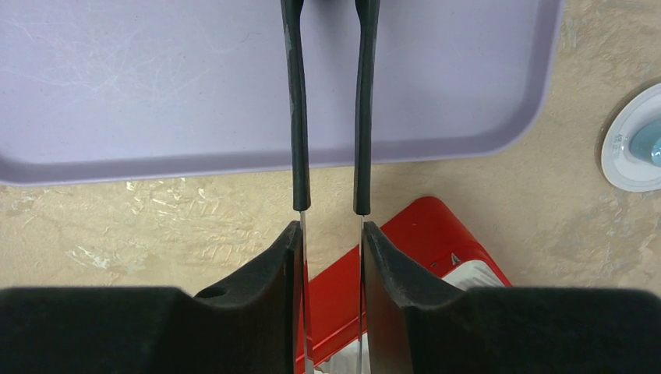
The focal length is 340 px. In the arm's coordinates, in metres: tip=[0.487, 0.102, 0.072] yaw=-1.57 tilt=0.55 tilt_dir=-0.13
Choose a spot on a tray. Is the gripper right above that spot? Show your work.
Tray: pixel (143, 82)
Spot straight below the gripper: (326, 185)
Error right in the picture ≈ -0.092 m
Error up in the picture ≈ 0.059 m
Picture right, in the arm's axes = (cos(yaw), sin(yaw)) = (cos(-1.57), sin(-1.57)) = (0.001, -1.000)
Picture up, in the arm's axes = (-sin(yaw), cos(yaw)) = (1.000, 0.001)
Move = error right × picture right + error up × picture up = -0.092 × (0.001, -1.000) + 0.059 × (1.000, 0.001) = (0.059, 0.092) m
Goal = tip + move = (0.487, 0.102) + (0.059, 0.092) = (0.546, 0.194) m
Length of the move = √(0.059² + 0.092²) = 0.109 m
Lined up (within 0.02 m)? 0.109 ≥ 0.02, so no
